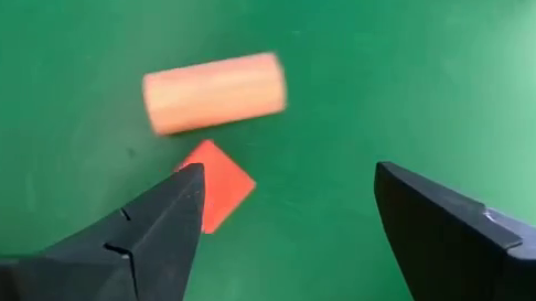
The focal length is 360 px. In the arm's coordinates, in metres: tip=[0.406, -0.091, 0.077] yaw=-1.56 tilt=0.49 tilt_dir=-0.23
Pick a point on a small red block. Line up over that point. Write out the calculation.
Small red block: at (216, 187)
Going straight down, the gripper lands at: (264, 174)
Offset right in the picture ≈ -0.025 m
Offset up in the picture ≈ -0.006 m
Picture right, in the arm's axes = (cos(yaw), sin(yaw)) = (cos(-1.56), sin(-1.56)) = (0.011, -1.000)
Picture up, in the arm's axes = (-sin(yaw), cos(yaw)) = (1.000, 0.011)
Move = offset right · picture right + offset up · picture up = -0.025 · (0.011, -1.000) + (-0.006) · (1.000, 0.011) = (-0.006, 0.025) m
Goal = tip + move = (0.406, -0.091) + (-0.006, 0.025) = (0.400, -0.066) m
Length of the move = √((-0.006)² + 0.025²) = 0.026 m
Lined up to begin with (within 0.02 m)? 0.026 ≥ 0.02, so no
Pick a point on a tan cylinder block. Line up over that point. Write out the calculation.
Tan cylinder block: at (213, 92)
Going straight down, the gripper lands at: (264, 174)
Offset right in the picture ≈ -0.028 m
Offset up in the picture ≈ 0.038 m
Picture right, in the arm's axes = (cos(yaw), sin(yaw)) = (cos(-1.56), sin(-1.56)) = (0.011, -1.000)
Picture up, in the arm's axes = (-sin(yaw), cos(yaw)) = (1.000, 0.011)
Move = offset right · picture right + offset up · picture up = -0.028 · (0.011, -1.000) + 0.038 · (1.000, 0.011) = (0.038, 0.028) m
Goal = tip + move = (0.406, -0.091) + (0.038, 0.028) = (0.444, -0.063) m
Length of the move = √(0.038² + 0.028²) = 0.047 m
Lined up to begin with (within 0.02 m)? 0.047 ≥ 0.02, so no
